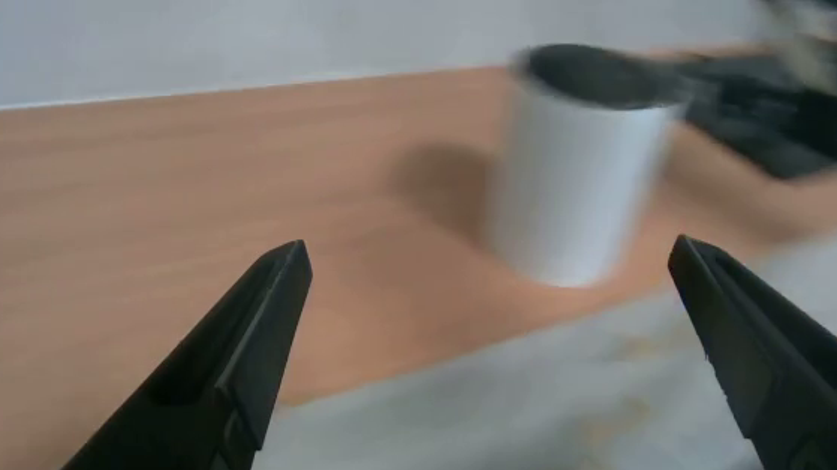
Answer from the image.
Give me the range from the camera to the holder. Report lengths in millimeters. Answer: 414
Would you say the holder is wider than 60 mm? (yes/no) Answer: Yes.
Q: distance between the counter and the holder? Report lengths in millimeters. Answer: 425
